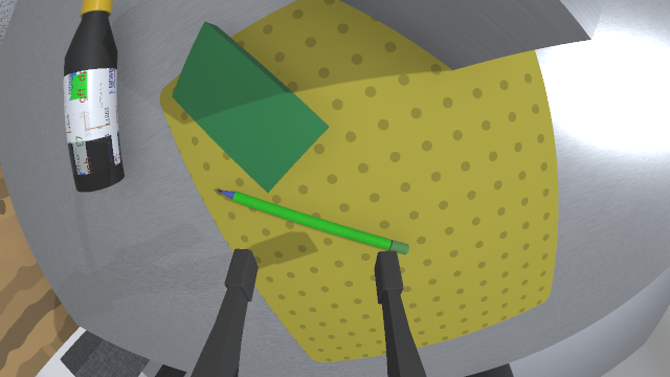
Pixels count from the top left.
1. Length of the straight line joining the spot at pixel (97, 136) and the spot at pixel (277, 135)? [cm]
roughly 15.0 cm
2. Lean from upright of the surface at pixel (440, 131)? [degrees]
roughly 90 deg
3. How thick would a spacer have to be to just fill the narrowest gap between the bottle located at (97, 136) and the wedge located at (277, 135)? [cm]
roughly 6.2 cm
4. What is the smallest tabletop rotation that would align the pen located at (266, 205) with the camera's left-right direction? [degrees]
roughly 15 deg
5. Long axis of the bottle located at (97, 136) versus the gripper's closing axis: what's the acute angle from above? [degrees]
roughly 86 deg
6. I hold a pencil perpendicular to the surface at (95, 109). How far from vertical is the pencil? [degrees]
roughly 71 deg
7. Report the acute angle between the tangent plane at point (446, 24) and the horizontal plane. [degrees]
roughly 90 deg
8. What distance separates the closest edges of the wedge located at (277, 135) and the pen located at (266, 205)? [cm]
roughly 0.5 cm
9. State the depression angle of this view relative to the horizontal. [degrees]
roughly 68 deg
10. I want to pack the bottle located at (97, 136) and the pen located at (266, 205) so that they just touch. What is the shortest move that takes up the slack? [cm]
roughly 10.2 cm
